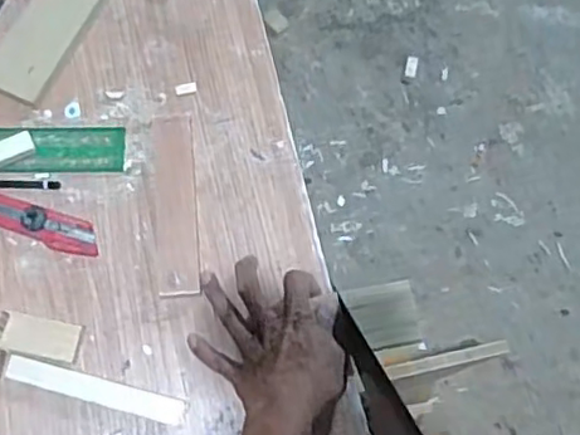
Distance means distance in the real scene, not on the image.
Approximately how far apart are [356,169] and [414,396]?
1.518ft

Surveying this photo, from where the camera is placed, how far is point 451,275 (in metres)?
1.444

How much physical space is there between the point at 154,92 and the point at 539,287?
1.011 m

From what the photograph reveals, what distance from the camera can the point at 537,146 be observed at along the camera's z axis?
1.554 m

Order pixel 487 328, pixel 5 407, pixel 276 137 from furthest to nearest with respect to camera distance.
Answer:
pixel 487 328
pixel 276 137
pixel 5 407

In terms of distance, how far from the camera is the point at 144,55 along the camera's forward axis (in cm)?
69.7

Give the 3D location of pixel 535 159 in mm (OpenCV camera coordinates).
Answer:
(506, -124, 1545)

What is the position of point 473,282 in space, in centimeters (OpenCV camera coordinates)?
(35.4, 12.5, 144.4)

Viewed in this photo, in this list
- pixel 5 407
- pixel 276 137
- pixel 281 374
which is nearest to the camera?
pixel 281 374

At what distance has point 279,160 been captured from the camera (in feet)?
2.206

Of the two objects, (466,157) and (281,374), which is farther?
(466,157)

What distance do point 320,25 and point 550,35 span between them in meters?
0.517

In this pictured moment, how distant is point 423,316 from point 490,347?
363 mm

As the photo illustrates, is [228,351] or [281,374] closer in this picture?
[281,374]

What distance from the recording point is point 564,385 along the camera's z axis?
55.27 inches

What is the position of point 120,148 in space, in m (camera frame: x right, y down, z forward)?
(-0.162, -0.065, 0.664)

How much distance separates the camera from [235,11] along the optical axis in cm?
72.5

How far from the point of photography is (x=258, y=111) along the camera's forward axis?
69.0cm

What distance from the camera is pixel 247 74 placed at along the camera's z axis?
27.62 inches

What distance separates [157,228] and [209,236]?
4.7 cm

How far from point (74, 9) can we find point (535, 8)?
1272 mm

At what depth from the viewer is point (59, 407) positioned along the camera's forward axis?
58.3 centimetres
